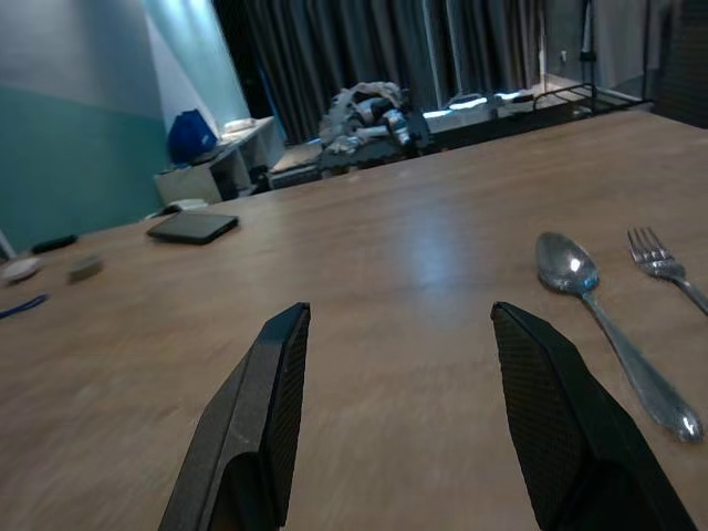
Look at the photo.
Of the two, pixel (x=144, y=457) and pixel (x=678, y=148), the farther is pixel (x=678, y=148).
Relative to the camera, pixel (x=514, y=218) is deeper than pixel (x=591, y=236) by 68 millimetres.
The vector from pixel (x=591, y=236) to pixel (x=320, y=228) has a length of 286 millimetres.
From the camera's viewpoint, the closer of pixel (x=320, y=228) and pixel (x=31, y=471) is pixel (x=31, y=471).
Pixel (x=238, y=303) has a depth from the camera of 405 millimetres.
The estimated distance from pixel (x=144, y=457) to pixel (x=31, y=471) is 76 millimetres.
